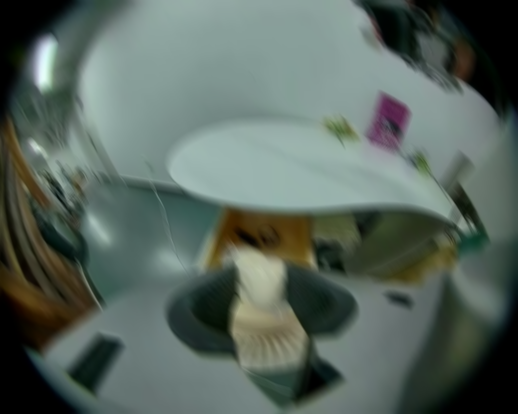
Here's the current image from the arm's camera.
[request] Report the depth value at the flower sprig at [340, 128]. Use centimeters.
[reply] 38.8 centimetres
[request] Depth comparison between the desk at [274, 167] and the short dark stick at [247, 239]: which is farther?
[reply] the short dark stick
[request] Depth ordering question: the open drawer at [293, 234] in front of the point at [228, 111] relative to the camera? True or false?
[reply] true
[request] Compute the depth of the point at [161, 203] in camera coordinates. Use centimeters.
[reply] 117.4 centimetres
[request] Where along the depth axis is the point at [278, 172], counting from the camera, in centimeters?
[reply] 18.3 centimetres
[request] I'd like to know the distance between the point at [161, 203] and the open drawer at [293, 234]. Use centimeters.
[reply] 146.8 centimetres
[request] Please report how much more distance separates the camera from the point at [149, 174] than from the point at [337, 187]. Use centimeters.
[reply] 95.3 centimetres
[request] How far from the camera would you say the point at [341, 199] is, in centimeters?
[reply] 14.1 centimetres
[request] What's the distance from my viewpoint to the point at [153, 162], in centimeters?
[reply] 96.1 centimetres
